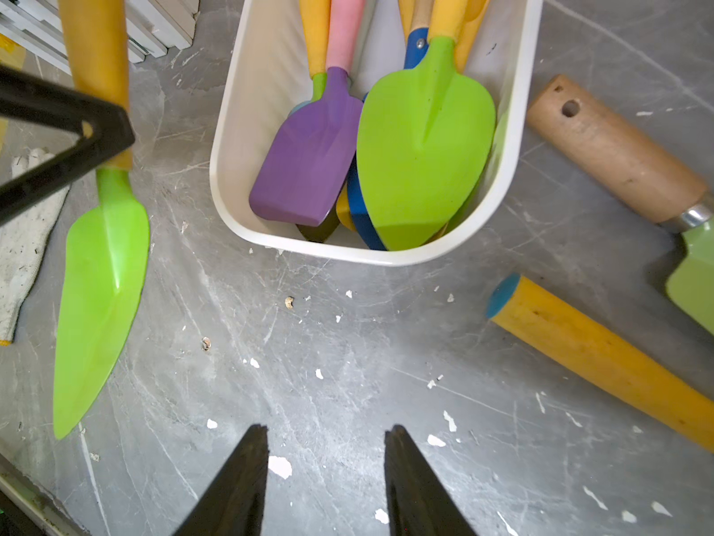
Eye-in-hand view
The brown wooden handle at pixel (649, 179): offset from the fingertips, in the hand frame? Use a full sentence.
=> Relative to the jaws and in their own frame, the brown wooden handle at pixel (649, 179) is 14.8 centimeters right, 6.1 centimeters up and 7.6 centimeters forward.
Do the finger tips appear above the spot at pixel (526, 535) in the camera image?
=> Yes.
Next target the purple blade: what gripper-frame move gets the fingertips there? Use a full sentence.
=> Expressed in the hand's own frame, the displacement to the purple blade is 0.4 centimeters left, 6.5 centimeters up and 14.8 centimeters forward.
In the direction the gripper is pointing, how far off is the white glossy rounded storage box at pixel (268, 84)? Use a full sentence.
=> Moving straight along its axis, the tool tip reaches the level of the white glossy rounded storage box after 18.3 centimeters.
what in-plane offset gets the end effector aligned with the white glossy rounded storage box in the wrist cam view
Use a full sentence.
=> Getting the TCP in line with the white glossy rounded storage box takes 3.6 centimeters left and 10.2 centimeters up.
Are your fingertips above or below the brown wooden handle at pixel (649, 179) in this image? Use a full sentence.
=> The fingertips appear below the brown wooden handle at pixel (649, 179) in the image.
